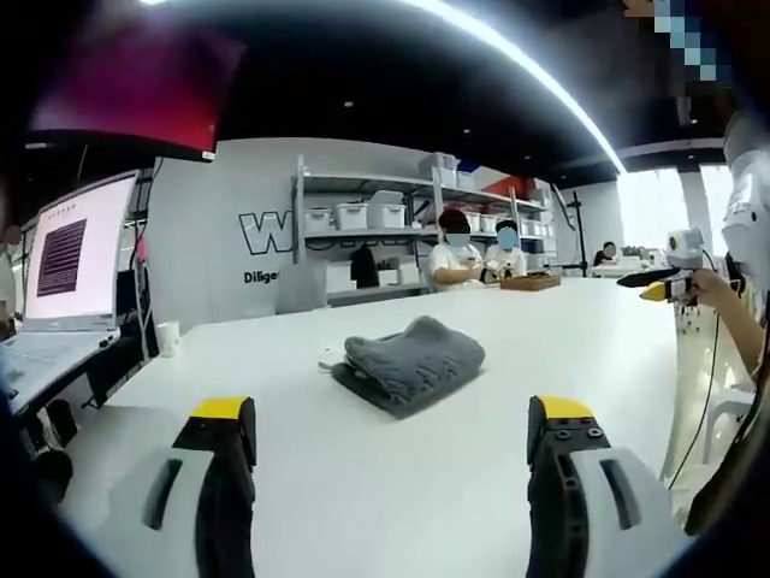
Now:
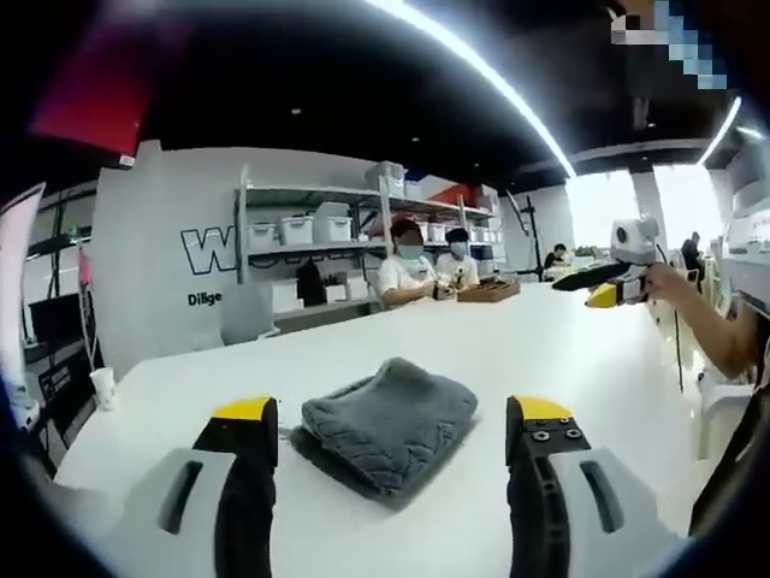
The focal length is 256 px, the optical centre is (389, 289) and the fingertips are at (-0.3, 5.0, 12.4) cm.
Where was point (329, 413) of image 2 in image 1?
[364, 345]
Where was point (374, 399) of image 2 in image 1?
[401, 342]
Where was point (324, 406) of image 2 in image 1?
[361, 341]
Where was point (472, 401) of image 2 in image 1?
[479, 352]
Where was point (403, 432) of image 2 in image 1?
[416, 360]
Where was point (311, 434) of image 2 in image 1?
[349, 365]
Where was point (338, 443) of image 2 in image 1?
[366, 362]
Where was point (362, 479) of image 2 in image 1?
[380, 390]
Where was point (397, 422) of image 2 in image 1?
[414, 354]
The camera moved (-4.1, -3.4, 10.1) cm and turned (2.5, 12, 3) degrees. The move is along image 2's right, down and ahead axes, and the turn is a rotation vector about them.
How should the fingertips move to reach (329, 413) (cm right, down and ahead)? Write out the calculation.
Same point in image 1: (364, 345)
Lens distortion: too large to triangulate
Depth ≈ 25.3 cm
Right of the camera ≈ -6.7 cm
Down from the camera ≈ 13.7 cm
Offset = (right, down, depth) − fingertips = (-6.7, 13.7, 25.3) − (-0.3, 5.0, 12.4) = (-6.4, 8.7, 12.9) cm
Would closing now pinch that exact spot? no
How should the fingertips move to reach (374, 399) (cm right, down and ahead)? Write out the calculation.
Same point in image 1: (401, 342)
Lens distortion: too large to triangulate
Depth ≈ 29.3 cm
Right of the camera ≈ -1.8 cm
Down from the camera ≈ 13.5 cm
Offset = (right, down, depth) − fingertips = (-1.8, 13.5, 29.3) − (-0.3, 5.0, 12.4) = (-1.5, 8.5, 16.9) cm
Would closing now pinch that exact spot? no
